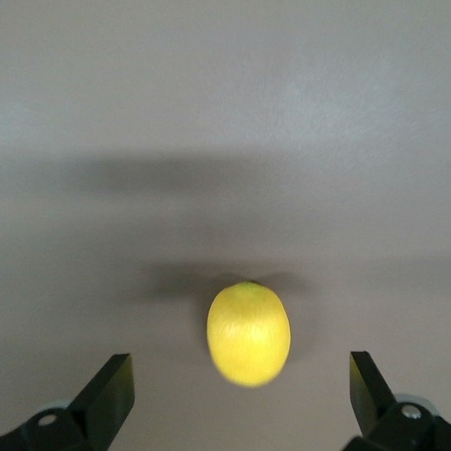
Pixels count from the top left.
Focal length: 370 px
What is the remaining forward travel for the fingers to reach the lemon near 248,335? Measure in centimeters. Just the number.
10.3
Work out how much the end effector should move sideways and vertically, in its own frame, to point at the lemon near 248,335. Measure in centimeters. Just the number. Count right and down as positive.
(-0.2, 3.4)
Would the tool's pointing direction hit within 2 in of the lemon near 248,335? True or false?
True.
